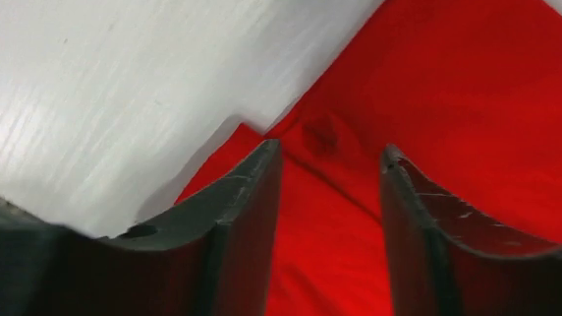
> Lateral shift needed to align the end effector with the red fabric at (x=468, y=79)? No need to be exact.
right by 60mm
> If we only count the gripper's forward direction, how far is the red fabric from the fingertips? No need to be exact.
41mm
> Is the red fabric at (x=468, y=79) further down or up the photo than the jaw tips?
up
